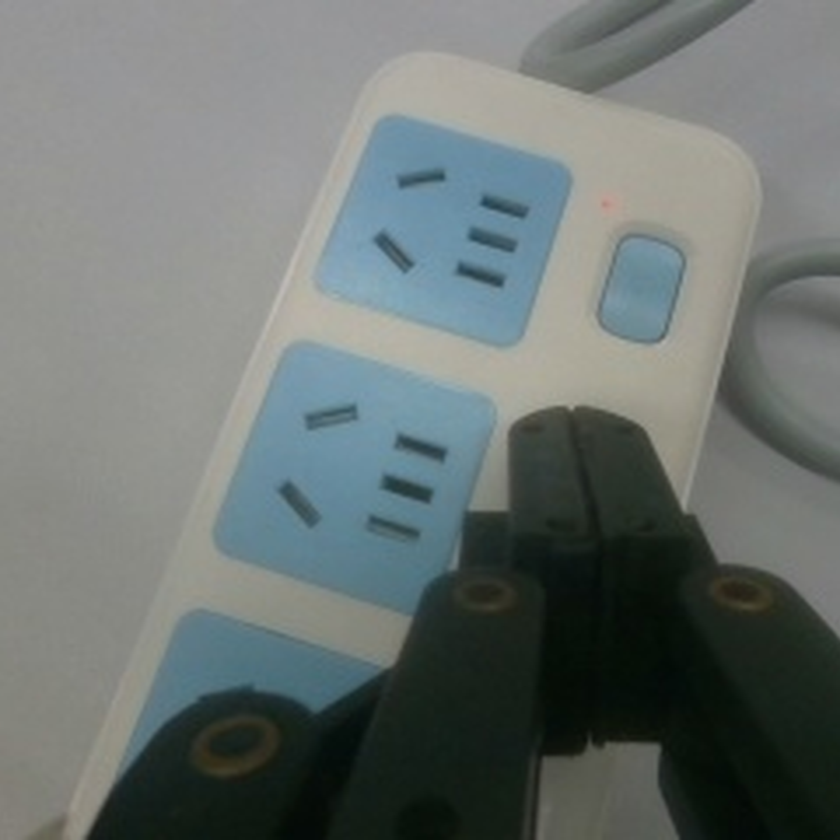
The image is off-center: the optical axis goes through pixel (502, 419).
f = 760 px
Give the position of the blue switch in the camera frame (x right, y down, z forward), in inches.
0.9, -0.8, 4.8
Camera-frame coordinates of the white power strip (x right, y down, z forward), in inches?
-0.2, -0.4, 4.6
